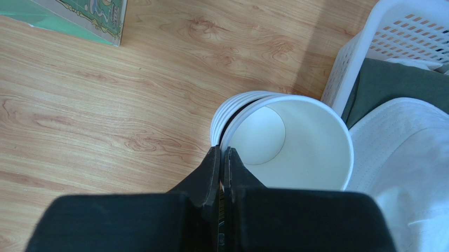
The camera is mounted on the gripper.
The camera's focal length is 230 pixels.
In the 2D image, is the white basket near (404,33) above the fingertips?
yes
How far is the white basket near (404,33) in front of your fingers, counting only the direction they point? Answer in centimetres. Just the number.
18.8
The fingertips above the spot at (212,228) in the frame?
yes
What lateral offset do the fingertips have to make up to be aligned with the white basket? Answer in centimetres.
right 23.1
